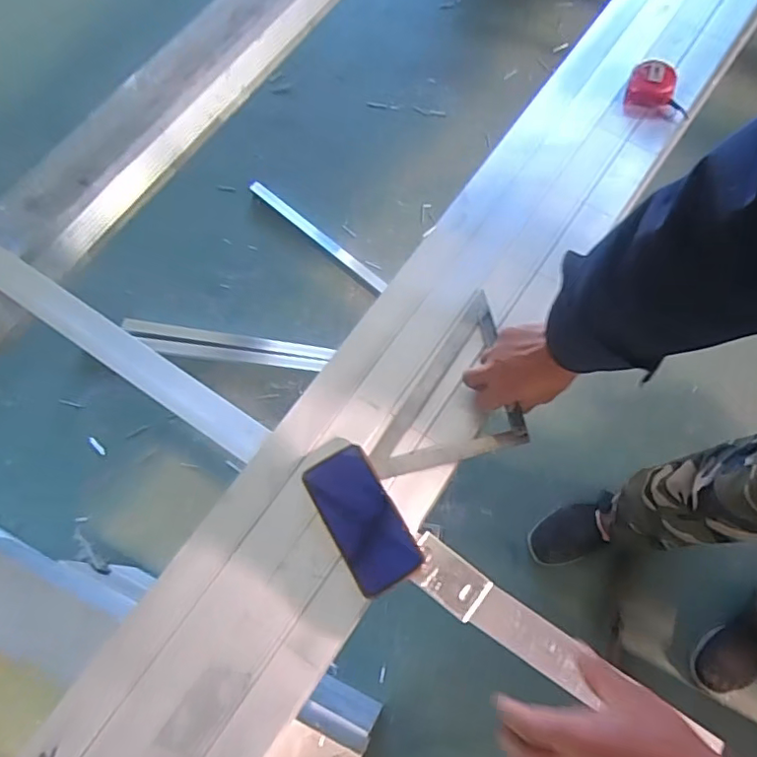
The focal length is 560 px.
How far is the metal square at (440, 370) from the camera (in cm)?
67.4
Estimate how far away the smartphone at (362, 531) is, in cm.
61.7
